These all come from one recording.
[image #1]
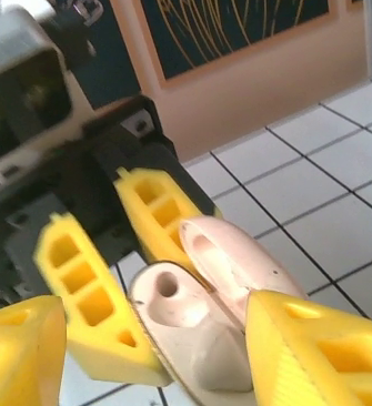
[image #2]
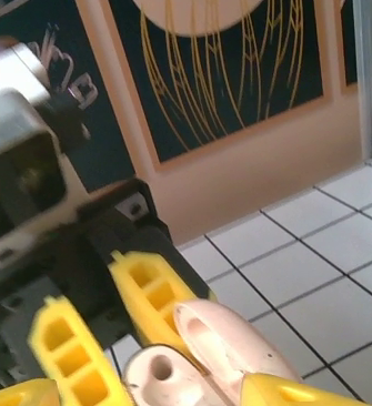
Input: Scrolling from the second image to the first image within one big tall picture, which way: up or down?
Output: down
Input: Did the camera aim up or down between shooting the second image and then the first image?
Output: down
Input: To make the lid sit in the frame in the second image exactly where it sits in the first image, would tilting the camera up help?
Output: no
